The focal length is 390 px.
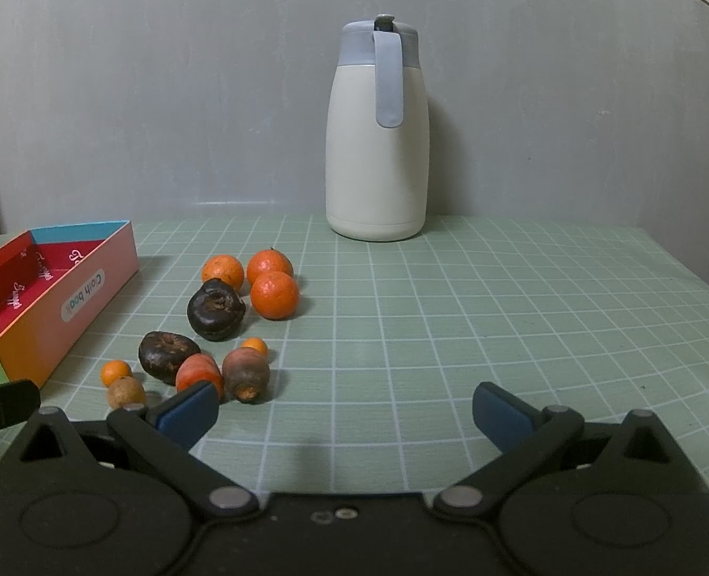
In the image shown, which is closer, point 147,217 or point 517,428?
point 517,428

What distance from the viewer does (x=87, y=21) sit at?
0.424m

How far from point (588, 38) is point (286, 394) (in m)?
0.657

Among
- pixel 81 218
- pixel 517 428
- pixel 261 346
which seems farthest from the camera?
pixel 81 218

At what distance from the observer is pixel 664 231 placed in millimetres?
589

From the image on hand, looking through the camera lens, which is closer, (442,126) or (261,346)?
(261,346)

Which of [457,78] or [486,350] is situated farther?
[457,78]

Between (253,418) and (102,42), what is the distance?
63.6 centimetres

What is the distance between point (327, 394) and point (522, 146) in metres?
0.493

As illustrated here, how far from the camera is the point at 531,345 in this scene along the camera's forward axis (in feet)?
0.936

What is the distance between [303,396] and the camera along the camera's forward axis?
239mm

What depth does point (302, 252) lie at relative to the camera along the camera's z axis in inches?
17.34

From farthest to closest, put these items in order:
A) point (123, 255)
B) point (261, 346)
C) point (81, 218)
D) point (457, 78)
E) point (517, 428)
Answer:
point (81, 218) → point (457, 78) → point (123, 255) → point (261, 346) → point (517, 428)

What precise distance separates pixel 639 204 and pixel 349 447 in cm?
68.2

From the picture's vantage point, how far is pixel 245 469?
18.6 centimetres

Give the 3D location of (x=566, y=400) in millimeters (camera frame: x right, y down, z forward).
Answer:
(142, 75, 228)

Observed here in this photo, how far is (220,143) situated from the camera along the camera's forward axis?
541mm

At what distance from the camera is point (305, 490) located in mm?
178

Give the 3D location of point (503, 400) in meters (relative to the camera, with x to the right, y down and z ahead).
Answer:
(0.046, 0.034, 0.111)

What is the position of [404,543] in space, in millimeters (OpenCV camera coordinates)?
(7, 36, 47)

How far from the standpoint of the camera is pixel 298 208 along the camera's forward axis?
0.586m

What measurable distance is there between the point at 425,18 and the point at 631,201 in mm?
471

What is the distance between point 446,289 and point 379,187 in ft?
0.476
